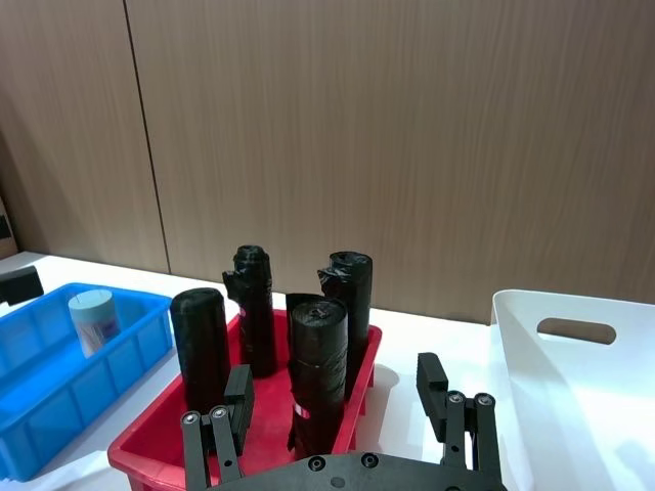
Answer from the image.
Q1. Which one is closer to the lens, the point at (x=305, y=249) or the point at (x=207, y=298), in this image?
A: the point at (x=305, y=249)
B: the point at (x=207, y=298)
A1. B

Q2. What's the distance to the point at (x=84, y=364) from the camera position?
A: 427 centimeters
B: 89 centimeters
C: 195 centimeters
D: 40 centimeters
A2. D

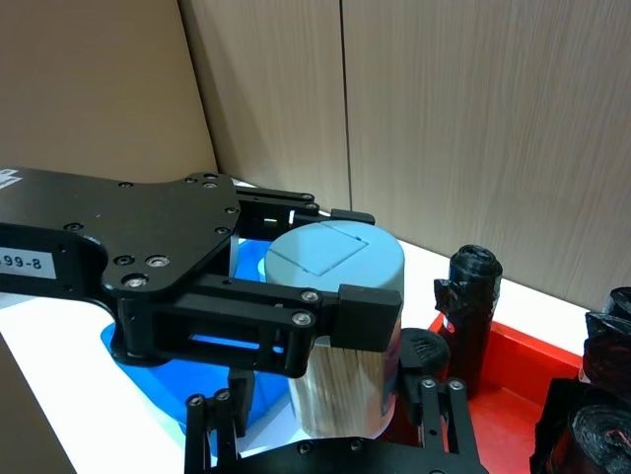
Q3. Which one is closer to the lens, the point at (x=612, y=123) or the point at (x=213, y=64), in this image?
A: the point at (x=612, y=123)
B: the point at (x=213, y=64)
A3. A

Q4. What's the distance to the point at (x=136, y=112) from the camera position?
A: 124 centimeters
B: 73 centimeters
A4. B

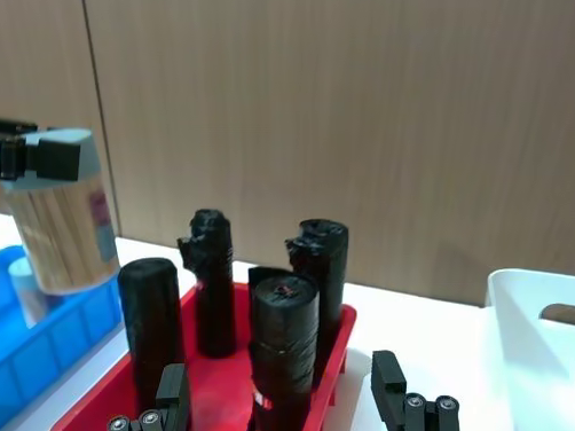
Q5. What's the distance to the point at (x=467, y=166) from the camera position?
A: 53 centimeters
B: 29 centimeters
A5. A

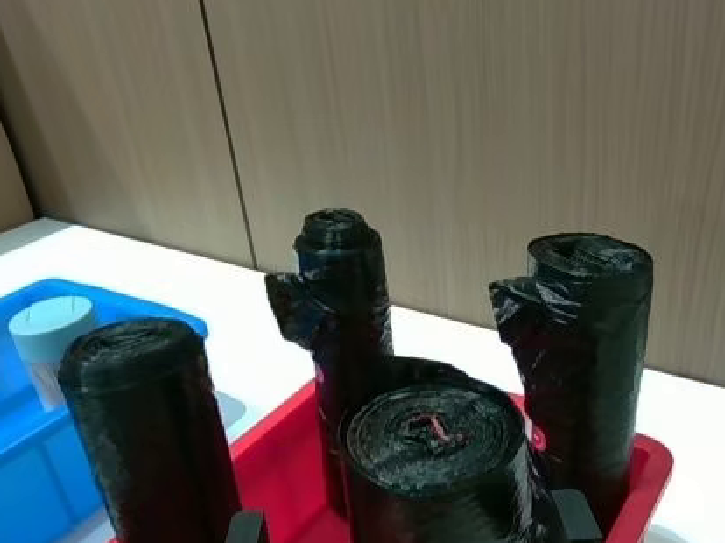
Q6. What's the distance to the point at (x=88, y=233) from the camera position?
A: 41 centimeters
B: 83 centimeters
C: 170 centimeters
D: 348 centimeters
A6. B

